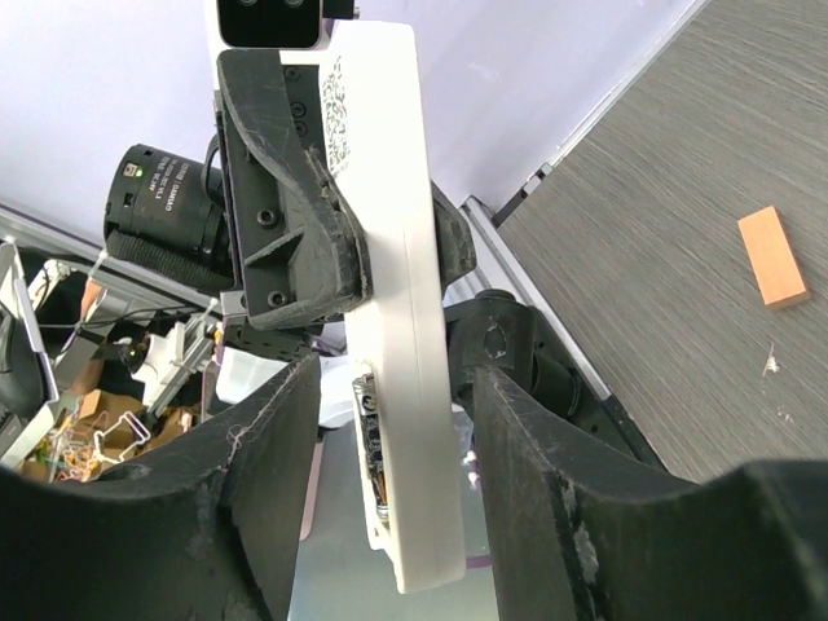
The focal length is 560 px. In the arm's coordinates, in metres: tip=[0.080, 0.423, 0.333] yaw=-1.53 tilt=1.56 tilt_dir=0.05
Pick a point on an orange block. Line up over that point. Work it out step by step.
Orange block: at (784, 291)
Going straight down, the gripper lands at: (394, 375)
Offset right in the picture ~ 0.058 m
Offset up in the picture ~ 0.164 m
Picture right, in the arm's axes = (cos(yaw), sin(yaw)) = (cos(-1.53), sin(-1.53)) = (0.041, -0.999)
Picture up, in the arm's axes = (-sin(yaw), cos(yaw)) = (0.999, 0.041)
Move = offset right * picture right + offset up * picture up = 0.058 * (0.041, -0.999) + 0.164 * (0.999, 0.041) = (0.166, -0.051) m
New position = tip + move = (0.080, 0.423) + (0.166, -0.051) = (0.246, 0.372) m
Distance to move = sqrt(0.166**2 + (-0.051)**2) = 0.174 m
Lined up before moving (within 0.02 m)? 0.174 >= 0.02, so no
